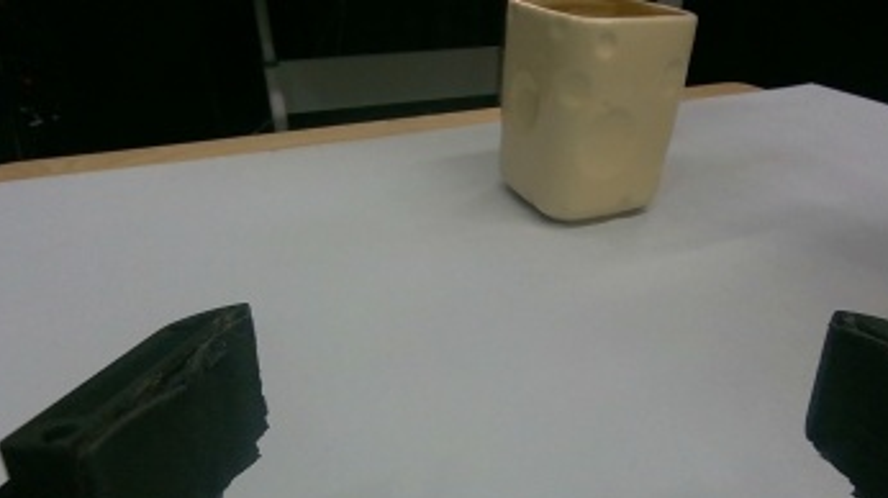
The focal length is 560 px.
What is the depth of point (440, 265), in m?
0.29
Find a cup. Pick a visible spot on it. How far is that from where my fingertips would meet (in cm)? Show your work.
Where the fingertips would meet: pixel (529, 345), depth ~ 11.4 cm
Cup: pixel (596, 52), depth ~ 26.9 cm
Forward = object depth - fingertip depth = 26.9 - 11.4 = 15.5 cm
Right of the fingertips ~ 4.6 cm
Down from the fingertips ~ -13.1 cm
Distance = sqrt(forward**2 + right**2 + down**2) = sqrt(15.5**2 + 4.6**2 + (-13.1)**2) = 20.8 cm
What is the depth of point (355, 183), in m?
0.37
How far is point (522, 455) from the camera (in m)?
0.19
